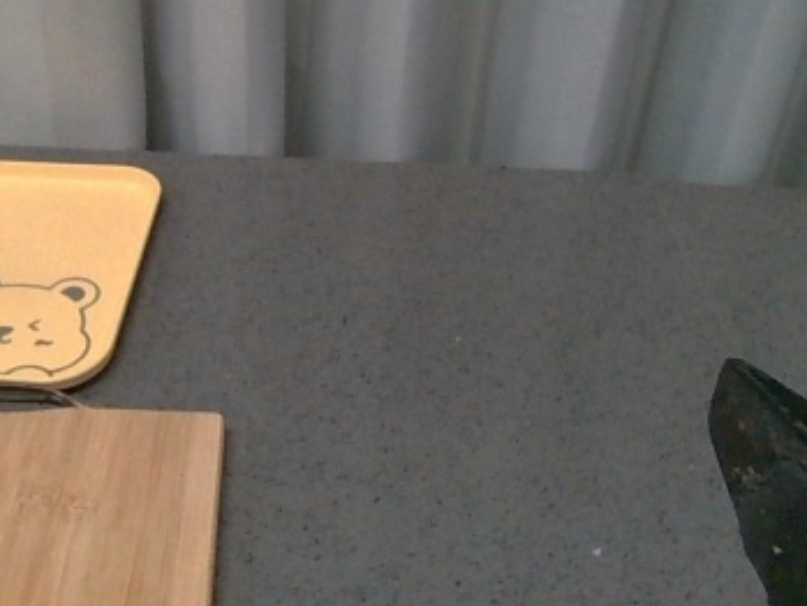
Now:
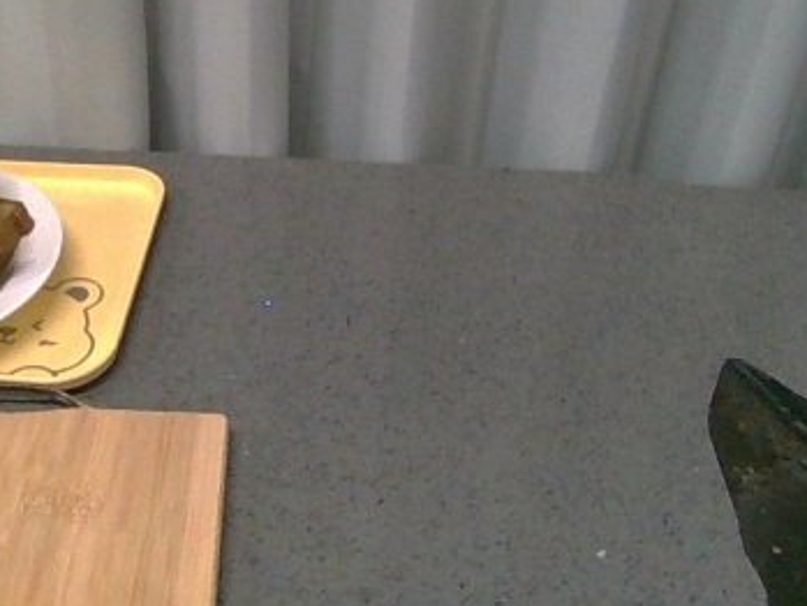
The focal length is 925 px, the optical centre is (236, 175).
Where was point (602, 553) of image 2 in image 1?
[598, 551]
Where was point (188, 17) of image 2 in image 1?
[184, 16]
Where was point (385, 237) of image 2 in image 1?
[381, 236]
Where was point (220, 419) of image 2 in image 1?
[216, 418]
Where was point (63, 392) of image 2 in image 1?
[59, 391]
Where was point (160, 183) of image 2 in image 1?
[156, 183]
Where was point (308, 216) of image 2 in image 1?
[305, 215]
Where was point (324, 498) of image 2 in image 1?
[320, 497]
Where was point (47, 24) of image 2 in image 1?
[43, 24]
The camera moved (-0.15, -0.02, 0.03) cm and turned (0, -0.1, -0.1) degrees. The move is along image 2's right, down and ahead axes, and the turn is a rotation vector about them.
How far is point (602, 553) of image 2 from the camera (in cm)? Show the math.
Same point in image 1: (598, 551)
Lens distortion: small
Corrected for the turn = (598, 551) rotated by (0, 0.1, 0.1) degrees = (599, 552)
Shift in x = 599 - 602 = -3 px, too small to triangulate
Depth ~ 40.5 cm
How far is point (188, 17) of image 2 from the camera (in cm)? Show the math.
Same point in image 1: (184, 16)
Lens distortion: small
Corrected for the turn = (184, 16) rotated by (0, 0.1, 0.1) degrees = (186, 16)
Shift in x = 186 - 188 = -2 px, too small to triangulate
Depth ~ 69.0 cm
